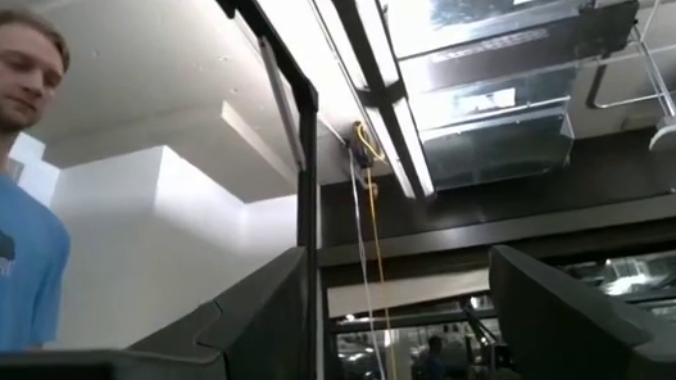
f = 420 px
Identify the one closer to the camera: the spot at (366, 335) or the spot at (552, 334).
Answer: The spot at (552, 334)
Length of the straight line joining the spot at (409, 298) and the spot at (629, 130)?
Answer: 2.60 meters
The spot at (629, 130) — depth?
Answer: 3.63 meters
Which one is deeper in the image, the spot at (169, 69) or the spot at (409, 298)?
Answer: The spot at (409, 298)
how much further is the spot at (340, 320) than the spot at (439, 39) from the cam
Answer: 2.32 meters
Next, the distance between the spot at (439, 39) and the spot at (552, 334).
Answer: 2.10 meters
